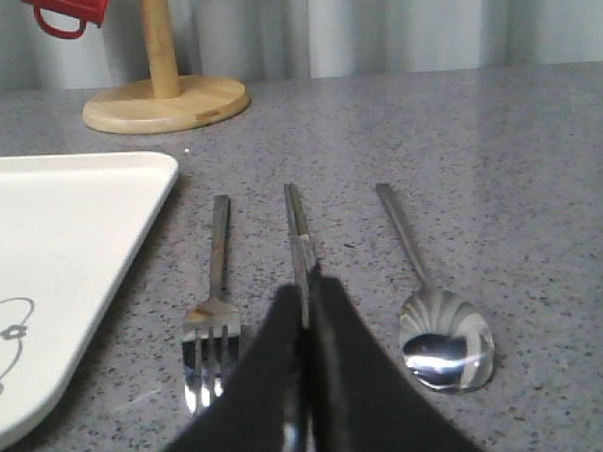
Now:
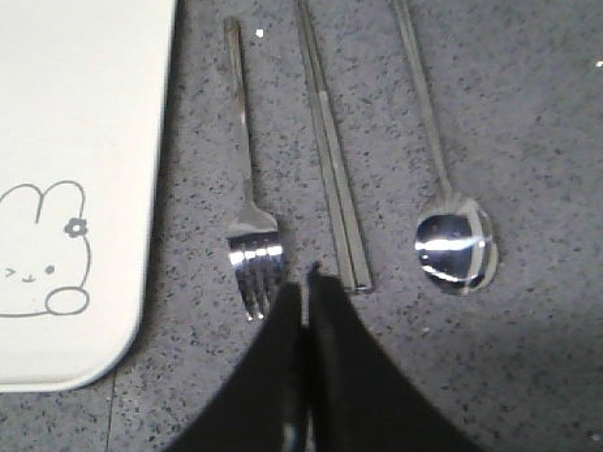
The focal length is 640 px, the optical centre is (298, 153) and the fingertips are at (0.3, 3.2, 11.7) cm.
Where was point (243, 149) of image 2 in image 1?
[214, 269]
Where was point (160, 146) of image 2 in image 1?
[126, 271]
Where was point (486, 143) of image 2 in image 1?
[474, 274]
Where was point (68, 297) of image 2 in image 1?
out of view
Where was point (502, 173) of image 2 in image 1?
[493, 295]
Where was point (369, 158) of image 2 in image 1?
[349, 283]
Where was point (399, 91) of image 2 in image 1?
[382, 240]
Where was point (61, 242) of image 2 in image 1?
out of view
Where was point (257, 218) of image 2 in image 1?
[218, 307]
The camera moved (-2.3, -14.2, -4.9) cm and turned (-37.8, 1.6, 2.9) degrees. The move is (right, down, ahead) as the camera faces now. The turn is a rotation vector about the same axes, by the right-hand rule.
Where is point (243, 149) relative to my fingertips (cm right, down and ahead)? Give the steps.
Same point in image 1: (214, 269)
Lens distortion: small
Corrected for the turn = (214, 269) rotated by (37.8, -1.6, -2.9) degrees = (180, -175)
Shift in y = -175 - 149 = -324 px
Pixels from centre = -175 - 153 = -328 px
Depth = (focal length * move down - pixels from centre * move ahead) / shift = (640 * (-14.2) - (-328) * (-4.9)) / (-324) = (-9088 - 1607.2) / (-324) = -10695.2 / (-324) = 33.0 cm
Right of the camera = (x - centre x) * depth / focal length = (243 - 298) * 33.0 / 640 = -2.8 cm
Down from the camera = (y - centre y) * depth / focal length = (149 - 153) * 33.0 / 640 = -0.2 cm
From the fingertips = (right, down, depth) - fingertips = (-2.8, -0.2, 33.0) - (0.3, 3.2, 11.7) = (-3.1, -3.4, 21.3) cm
Would closing now pinch that exact spot? no
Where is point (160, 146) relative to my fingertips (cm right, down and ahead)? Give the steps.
Same point in image 1: (126, 271)
Lens distortion: small
Corrected for the turn = (126, 271) rotated by (37.8, -1.6, -2.9) degrees = (82, -168)
Shift in y = -168 - 146 = -314 px
Pixels from centre = -168 - 153 = -321 px
Depth = (focal length * move down - pixels from centre * move ahead) / shift = (640 * (-14.2) - (-321) * (-4.9)) / (-314) = (-9088 - 1572.9) / (-314) = -10660.9 / (-314) = 34.0 cm
Right of the camera = (x - centre x) * depth / focal length = (160 - 298) * 34.0 / 640 = -7.3 cm
Down from the camera = (y - centre y) * depth / focal length = (146 - 153) * 34.0 / 640 = -0.4 cm
From the fingertips = (right, down, depth) - fingertips = (-7.3, -0.4, 34.0) - (0.3, 3.2, 11.7) = (-7.6, -3.6, 22.3) cm
Would closing now pinch that exact spot? no
